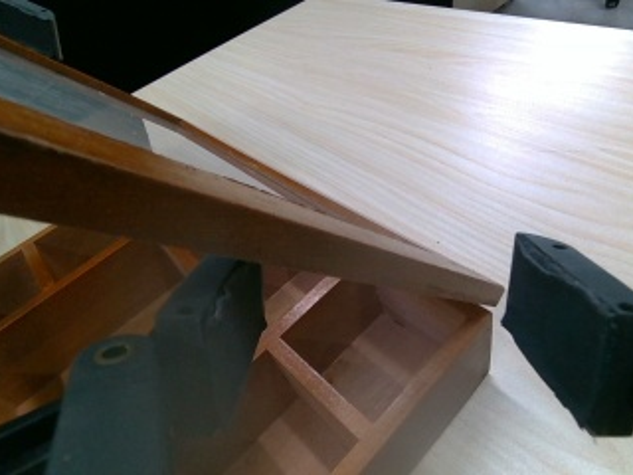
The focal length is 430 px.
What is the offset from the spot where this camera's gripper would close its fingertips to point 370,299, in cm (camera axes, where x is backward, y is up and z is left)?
(-11.7, -2.7, -1.2)

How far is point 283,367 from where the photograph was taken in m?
0.18

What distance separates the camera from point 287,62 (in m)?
0.52

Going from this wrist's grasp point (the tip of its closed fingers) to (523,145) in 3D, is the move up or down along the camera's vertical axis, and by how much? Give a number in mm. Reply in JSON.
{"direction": "up", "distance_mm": 75}

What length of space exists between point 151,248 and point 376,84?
27.4 cm

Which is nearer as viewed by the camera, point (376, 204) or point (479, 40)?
point (376, 204)

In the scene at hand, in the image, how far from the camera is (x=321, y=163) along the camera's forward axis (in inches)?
14.10

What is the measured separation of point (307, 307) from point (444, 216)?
0.433 ft

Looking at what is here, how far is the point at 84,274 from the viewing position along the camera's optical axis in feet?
0.84

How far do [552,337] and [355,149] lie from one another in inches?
11.72

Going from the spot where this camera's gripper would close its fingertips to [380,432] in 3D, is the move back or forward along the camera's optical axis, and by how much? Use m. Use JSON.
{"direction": "forward", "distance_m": 0.036}

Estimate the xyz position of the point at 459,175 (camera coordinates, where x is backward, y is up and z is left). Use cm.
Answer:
(-30.4, 4.5, -10.4)

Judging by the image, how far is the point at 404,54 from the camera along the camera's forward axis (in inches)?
17.98

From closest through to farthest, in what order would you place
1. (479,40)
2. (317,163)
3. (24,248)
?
(24,248), (317,163), (479,40)

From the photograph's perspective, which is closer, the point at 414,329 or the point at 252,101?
the point at 414,329

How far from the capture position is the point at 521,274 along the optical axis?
0.09m

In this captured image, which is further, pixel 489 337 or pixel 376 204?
pixel 376 204

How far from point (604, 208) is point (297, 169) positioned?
0.23 meters

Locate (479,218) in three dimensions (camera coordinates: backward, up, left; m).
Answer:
(-0.271, 0.012, -0.106)

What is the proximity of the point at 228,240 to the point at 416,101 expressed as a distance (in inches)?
14.18

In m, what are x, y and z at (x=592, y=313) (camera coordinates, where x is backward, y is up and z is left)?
(-0.066, -0.012, -0.045)

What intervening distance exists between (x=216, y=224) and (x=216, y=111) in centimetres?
44.3

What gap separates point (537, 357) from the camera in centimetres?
8.3

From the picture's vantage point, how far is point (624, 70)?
337 millimetres

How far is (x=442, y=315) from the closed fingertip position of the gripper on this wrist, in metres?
0.10

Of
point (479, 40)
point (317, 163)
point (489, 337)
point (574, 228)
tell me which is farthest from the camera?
point (479, 40)

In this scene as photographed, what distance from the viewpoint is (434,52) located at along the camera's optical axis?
1.449 ft
